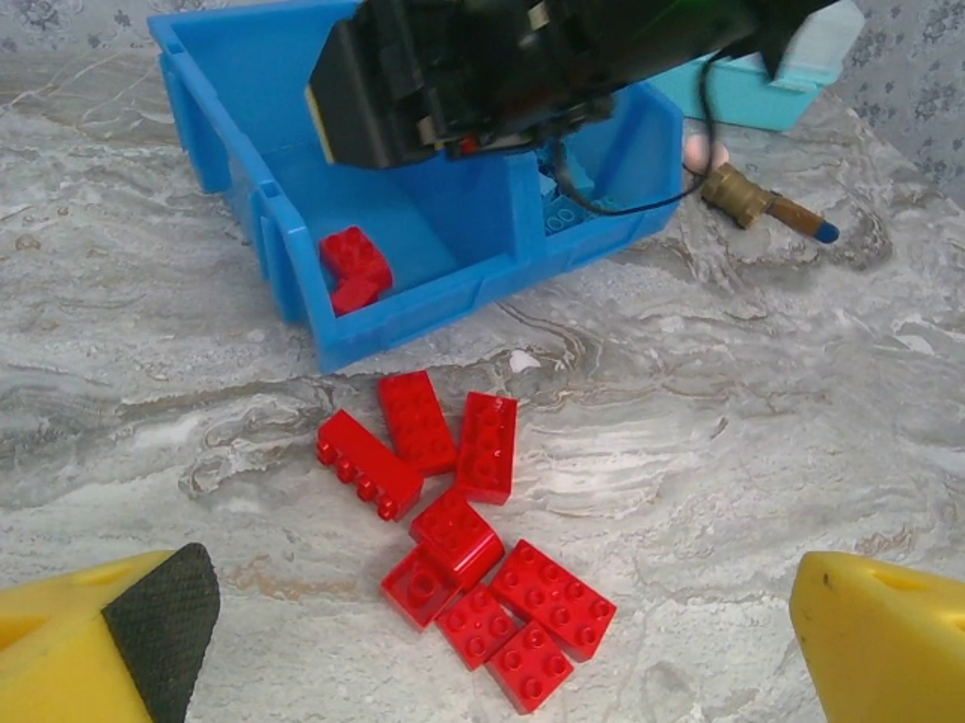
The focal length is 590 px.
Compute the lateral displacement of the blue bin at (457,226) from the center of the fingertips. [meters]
0.029 m to the left, approximately.
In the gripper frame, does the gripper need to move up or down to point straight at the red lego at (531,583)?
You'd move down.
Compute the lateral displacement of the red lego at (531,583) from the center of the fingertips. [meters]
0.019 m to the right, approximately.
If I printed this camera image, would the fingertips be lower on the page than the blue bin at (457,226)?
Yes.
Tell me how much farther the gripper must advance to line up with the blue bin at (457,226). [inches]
14.5 in forward.
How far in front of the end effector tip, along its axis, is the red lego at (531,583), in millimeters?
Something like 167 mm.
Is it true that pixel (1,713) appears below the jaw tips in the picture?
Yes.
